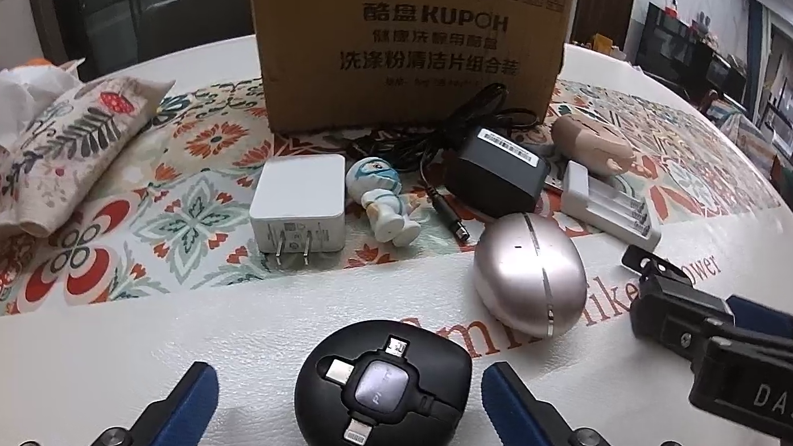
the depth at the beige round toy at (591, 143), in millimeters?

roughly 185 millimeters

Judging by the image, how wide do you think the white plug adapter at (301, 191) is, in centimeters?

roughly 4.3 centimeters

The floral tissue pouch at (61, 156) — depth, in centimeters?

roughly 17.4 centimeters

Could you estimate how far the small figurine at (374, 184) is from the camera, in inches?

roughly 6.5 inches

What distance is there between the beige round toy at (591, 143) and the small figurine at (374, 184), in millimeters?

roughly 162 millimeters

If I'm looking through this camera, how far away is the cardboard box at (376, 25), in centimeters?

roughly 17.7 centimeters

